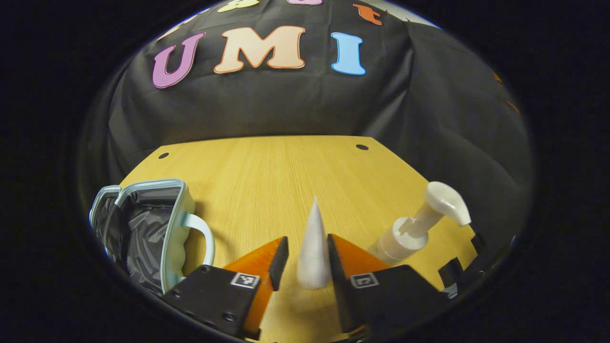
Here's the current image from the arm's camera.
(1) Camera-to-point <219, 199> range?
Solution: around 284 millimeters
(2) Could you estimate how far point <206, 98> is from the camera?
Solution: around 439 millimeters
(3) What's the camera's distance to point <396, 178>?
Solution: around 385 millimeters
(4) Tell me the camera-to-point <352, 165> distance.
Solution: around 433 millimeters
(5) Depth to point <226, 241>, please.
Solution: around 203 millimeters
